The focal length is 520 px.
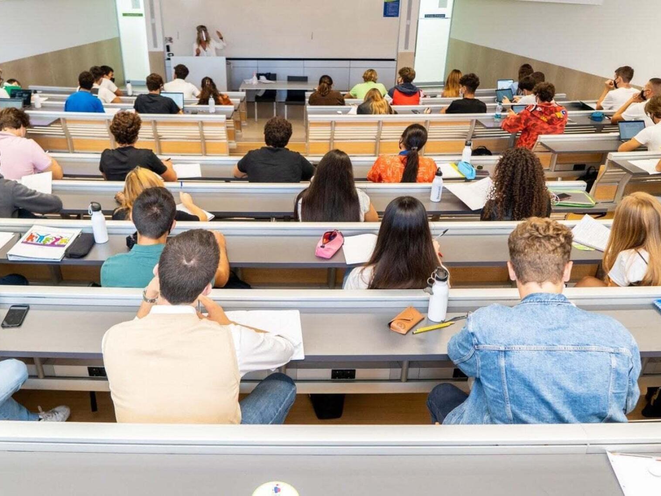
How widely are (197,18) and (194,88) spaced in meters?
3.64

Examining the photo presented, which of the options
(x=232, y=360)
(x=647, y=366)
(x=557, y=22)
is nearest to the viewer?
(x=232, y=360)

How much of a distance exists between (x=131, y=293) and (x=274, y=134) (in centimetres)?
228

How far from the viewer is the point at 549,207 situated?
140 inches

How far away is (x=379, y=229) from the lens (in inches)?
102

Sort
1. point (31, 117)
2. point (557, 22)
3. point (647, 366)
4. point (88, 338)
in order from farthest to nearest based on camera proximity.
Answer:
point (557, 22) > point (31, 117) > point (647, 366) > point (88, 338)

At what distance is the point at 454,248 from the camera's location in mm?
3128

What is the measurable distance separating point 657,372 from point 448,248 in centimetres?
116

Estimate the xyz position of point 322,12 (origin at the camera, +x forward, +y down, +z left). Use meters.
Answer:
(11.59, -5.23, 0.20)

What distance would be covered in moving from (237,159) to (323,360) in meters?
3.09

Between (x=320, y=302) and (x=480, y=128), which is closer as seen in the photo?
(x=320, y=302)

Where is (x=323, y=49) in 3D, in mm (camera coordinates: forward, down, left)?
(11832, -4497, 164)

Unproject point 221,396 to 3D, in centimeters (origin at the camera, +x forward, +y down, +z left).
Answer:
(151, 44, 32)

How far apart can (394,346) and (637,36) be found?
7924 millimetres

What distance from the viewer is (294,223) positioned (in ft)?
10.4

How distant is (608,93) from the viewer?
7.36m

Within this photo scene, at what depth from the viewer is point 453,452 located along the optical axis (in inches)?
56.2

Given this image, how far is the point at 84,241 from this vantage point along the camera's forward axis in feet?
9.63

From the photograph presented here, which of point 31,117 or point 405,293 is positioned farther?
point 31,117

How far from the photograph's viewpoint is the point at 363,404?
9.42 ft

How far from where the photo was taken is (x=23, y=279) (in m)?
2.97

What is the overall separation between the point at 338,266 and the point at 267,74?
387 inches
